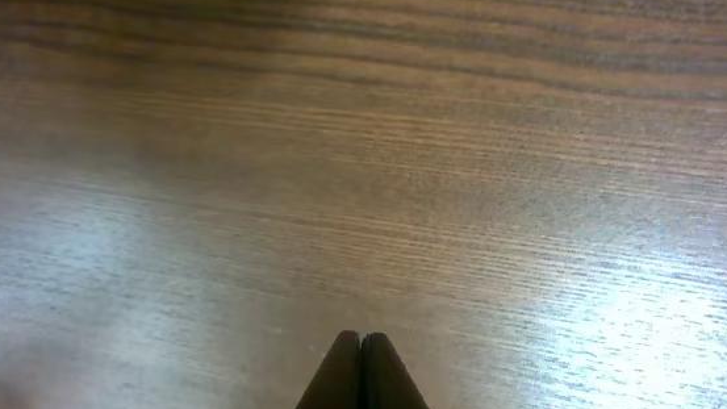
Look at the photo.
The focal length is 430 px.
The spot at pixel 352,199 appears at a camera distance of 20.0cm.
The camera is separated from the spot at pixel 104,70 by 20.7cm.
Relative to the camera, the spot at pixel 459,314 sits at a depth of 20.5cm.
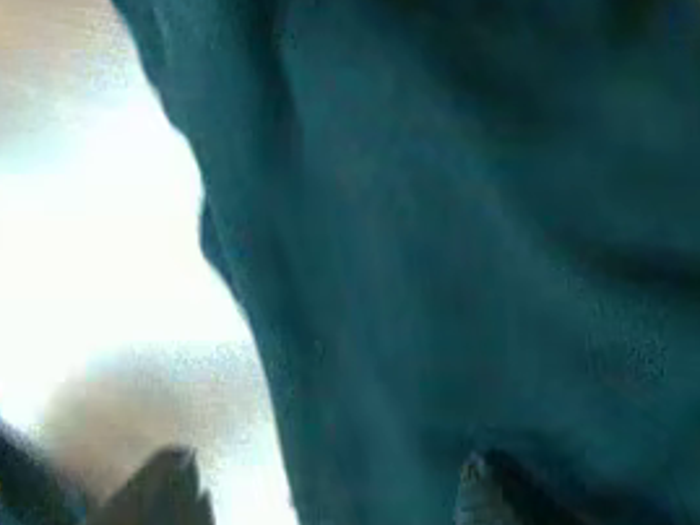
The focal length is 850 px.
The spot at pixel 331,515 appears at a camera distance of 24.4cm.
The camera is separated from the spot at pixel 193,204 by 27.4cm.
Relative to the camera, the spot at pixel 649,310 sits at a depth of 17.0cm.
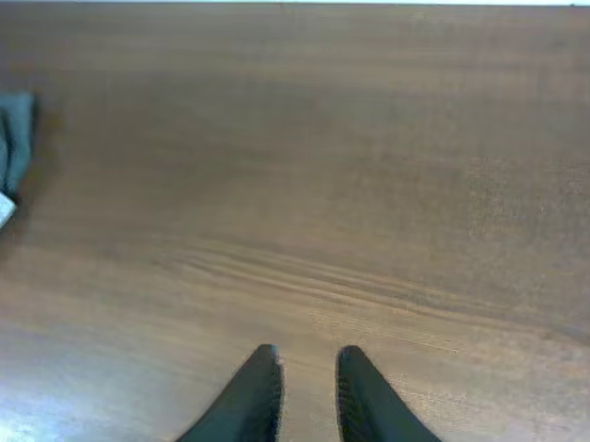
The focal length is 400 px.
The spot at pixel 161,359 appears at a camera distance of 42.9cm.
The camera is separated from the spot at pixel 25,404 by 44.2cm.
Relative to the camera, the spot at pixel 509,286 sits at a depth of 38.6cm.
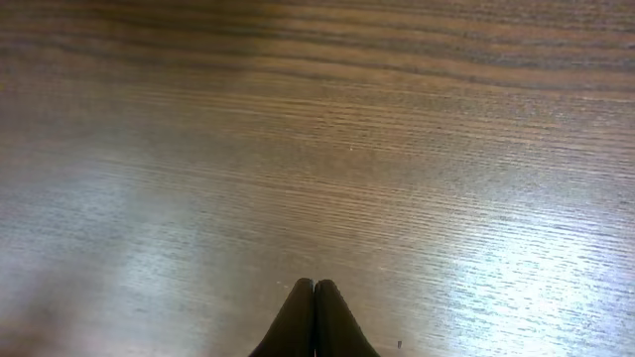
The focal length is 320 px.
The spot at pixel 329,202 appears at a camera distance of 20.0cm.
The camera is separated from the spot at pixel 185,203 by 22.3cm.
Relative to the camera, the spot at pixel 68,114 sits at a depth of 22.3cm.
